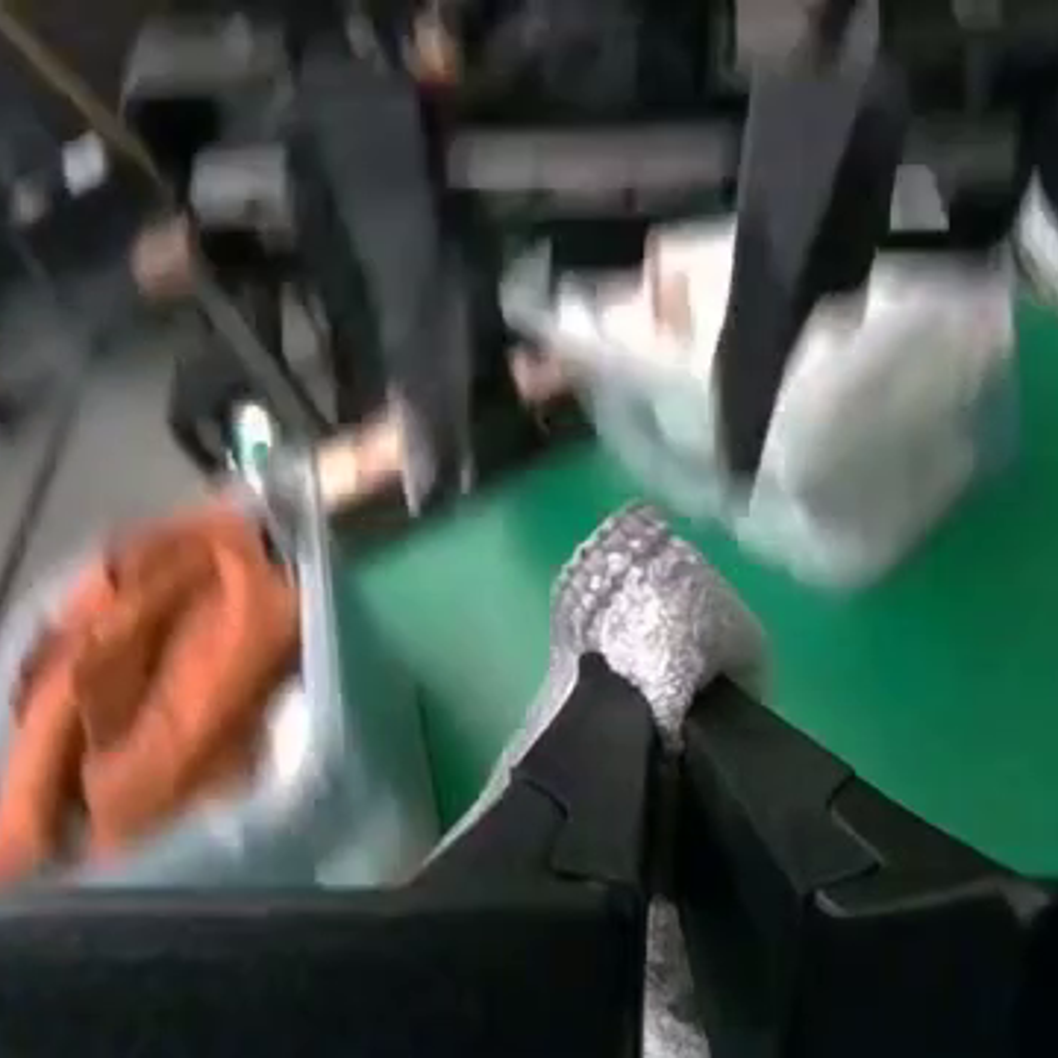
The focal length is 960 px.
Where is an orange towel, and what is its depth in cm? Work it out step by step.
Location: (154, 671)
Opposite edges: (85, 834), (225, 510)
Apparent span = sqrt((225 - 85)^2 + (834 - 510)^2) = 353 px
Physical span ≈ 16.7 cm
Depth = focal length * physical span / apparent span = 960 * 16.7 / 353 = 45.4 cm
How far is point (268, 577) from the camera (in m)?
0.45
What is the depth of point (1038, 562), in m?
0.47
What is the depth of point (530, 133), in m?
0.21
